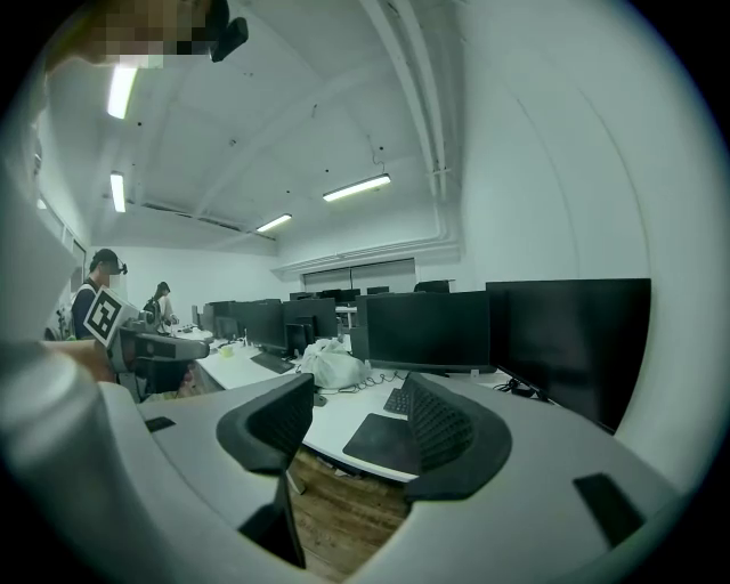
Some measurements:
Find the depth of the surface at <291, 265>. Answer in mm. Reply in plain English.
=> Measured from the camera, the surface at <291, 265> is 4576 mm away.
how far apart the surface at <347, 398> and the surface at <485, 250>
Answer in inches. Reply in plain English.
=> A straight line from the surface at <347, 398> to the surface at <485, 250> would be 77.7 in long.
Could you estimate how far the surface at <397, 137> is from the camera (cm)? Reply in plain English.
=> The camera sees the surface at <397, 137> at a depth of 203.5 cm.
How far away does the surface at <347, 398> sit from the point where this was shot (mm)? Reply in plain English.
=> The surface at <347, 398> sits 706 mm from the camera.
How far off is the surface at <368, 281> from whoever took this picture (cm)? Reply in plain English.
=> The estimated depth of the surface at <368, 281> from the camera is 433.6 cm.
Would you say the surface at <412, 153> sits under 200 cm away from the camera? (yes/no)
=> No
